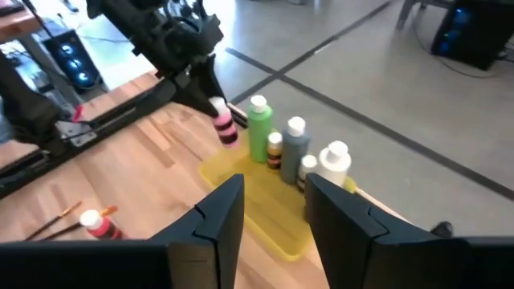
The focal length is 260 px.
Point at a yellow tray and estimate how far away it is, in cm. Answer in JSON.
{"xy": [274, 200], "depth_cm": 53.3}
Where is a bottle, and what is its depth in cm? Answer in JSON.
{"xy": [261, 111], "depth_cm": 49.1}
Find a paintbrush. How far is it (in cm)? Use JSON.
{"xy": [75, 205], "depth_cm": 54.6}
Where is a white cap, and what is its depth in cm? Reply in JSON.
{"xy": [91, 220], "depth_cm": 41.7}
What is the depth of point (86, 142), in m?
0.638
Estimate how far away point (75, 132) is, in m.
0.641
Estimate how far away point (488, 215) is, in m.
1.337
